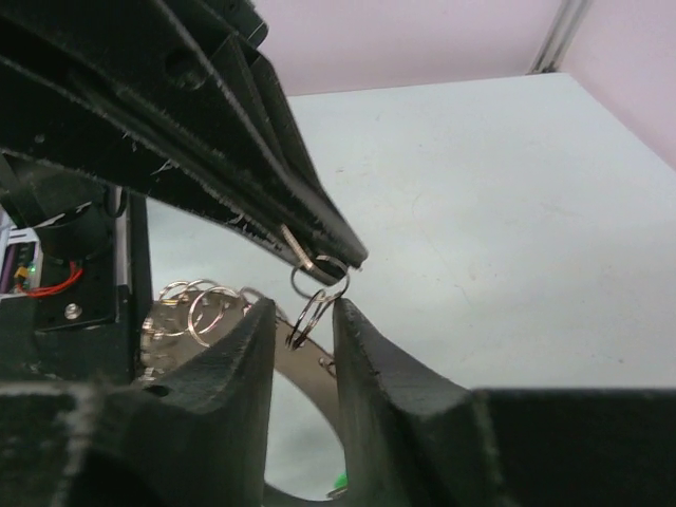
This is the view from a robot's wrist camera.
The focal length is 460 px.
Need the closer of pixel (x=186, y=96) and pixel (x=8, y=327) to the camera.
Pixel (x=186, y=96).
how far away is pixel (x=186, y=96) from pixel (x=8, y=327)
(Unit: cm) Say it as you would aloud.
Forty-one centimetres.
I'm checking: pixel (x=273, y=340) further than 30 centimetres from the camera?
No.
